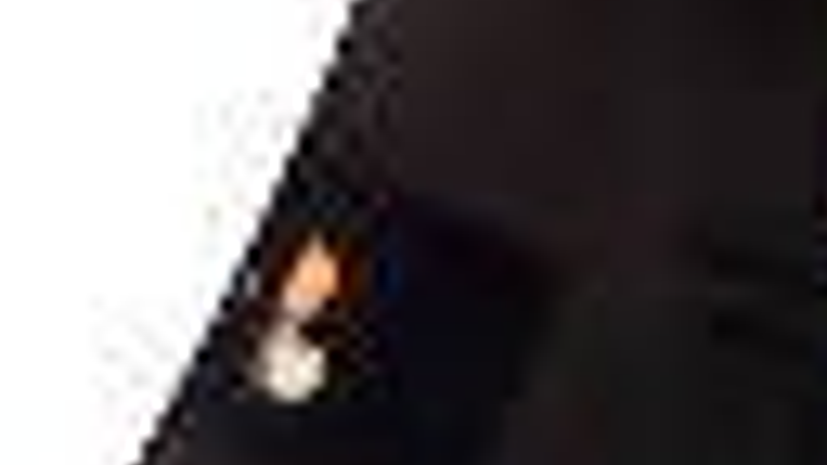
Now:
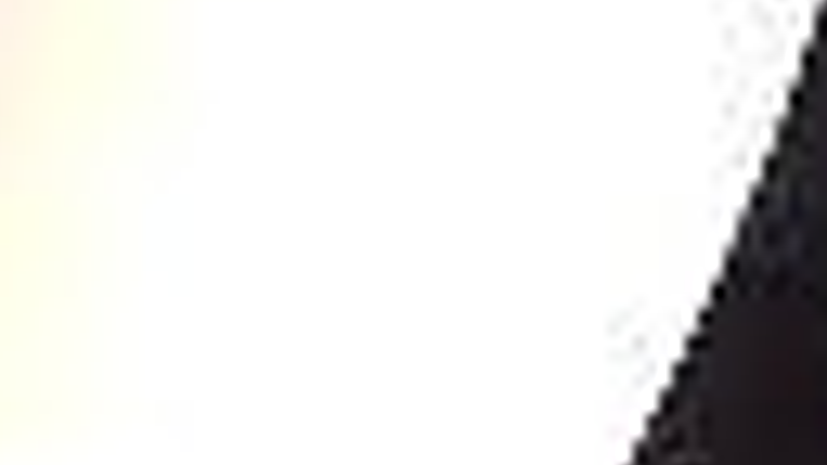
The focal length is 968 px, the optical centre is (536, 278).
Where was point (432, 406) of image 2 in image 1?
[33, 158]
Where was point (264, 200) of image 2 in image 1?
out of view
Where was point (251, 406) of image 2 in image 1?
out of view
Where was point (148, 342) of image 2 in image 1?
out of view
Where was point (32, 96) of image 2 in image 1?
out of view
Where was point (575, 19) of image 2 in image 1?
out of view
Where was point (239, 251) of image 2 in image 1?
out of view
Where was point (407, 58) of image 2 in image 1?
out of view
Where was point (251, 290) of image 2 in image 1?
out of view
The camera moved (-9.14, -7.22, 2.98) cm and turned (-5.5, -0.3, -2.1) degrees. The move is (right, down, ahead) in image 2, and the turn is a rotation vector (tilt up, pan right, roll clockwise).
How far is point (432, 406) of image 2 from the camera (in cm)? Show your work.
Match in image 1: (33, 158)
Lens distortion: too large to triangulate
Depth ≈ 16.7 cm
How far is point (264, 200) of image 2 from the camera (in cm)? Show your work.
Match in image 1: out of view, so can't triangulate
Depth ≈ 13.6 cm
